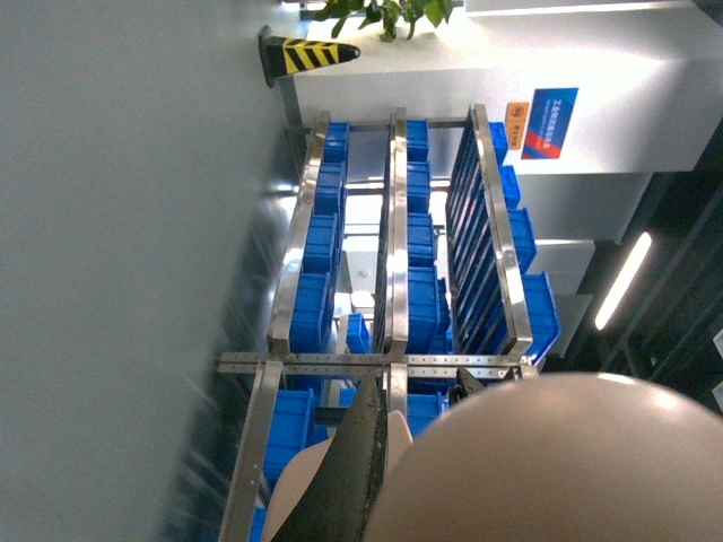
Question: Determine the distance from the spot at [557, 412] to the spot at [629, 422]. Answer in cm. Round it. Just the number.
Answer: 1

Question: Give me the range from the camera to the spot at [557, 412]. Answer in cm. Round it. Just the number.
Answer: 7

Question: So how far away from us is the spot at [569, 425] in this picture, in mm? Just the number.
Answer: 65

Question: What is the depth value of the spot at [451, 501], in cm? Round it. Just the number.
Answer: 6

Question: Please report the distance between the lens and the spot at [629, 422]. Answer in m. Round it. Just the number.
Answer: 0.06

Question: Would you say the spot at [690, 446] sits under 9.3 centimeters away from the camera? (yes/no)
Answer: yes

